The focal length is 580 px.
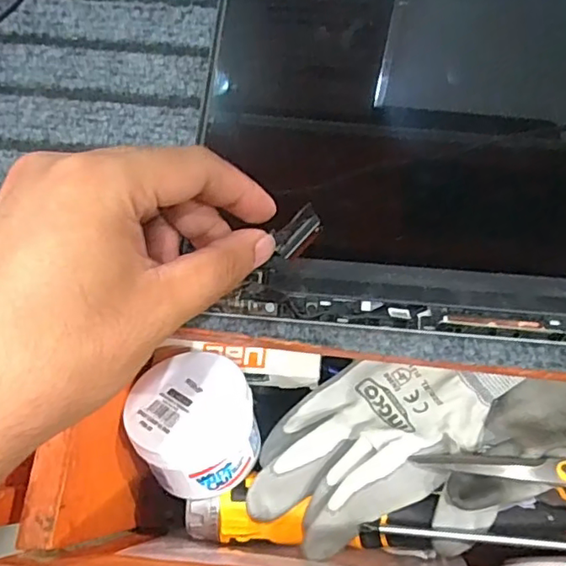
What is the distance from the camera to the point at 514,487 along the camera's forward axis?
33.8 centimetres

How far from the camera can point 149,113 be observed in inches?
12.58

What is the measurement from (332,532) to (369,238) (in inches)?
25.40

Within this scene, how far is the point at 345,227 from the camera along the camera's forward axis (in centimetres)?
90.9

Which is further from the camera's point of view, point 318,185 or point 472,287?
point 318,185

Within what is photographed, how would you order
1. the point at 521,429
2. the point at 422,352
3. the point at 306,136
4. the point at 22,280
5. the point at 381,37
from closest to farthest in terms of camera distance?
the point at 22,280 < the point at 422,352 < the point at 521,429 < the point at 381,37 < the point at 306,136

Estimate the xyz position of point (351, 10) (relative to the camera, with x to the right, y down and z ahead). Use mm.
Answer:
(81, -322, 682)

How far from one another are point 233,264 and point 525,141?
798 mm

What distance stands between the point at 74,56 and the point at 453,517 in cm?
35.1

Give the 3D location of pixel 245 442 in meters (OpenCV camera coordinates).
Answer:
(-0.023, 0.100, 0.361)

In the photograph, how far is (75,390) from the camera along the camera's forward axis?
0.17 metres

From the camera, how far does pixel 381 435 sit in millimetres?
363

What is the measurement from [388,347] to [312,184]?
1.981 ft

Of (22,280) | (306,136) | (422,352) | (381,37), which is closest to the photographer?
(22,280)

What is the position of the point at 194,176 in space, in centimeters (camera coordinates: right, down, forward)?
(-3.1, -3.7, 19.9)

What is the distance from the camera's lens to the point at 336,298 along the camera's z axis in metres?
0.28

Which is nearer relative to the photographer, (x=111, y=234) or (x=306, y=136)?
(x=111, y=234)

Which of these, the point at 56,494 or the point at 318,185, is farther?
the point at 318,185

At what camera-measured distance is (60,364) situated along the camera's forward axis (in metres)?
0.17

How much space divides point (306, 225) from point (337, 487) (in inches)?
6.87

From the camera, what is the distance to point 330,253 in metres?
0.92

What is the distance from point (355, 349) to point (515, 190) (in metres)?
0.75

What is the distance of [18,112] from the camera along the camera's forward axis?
32.2cm
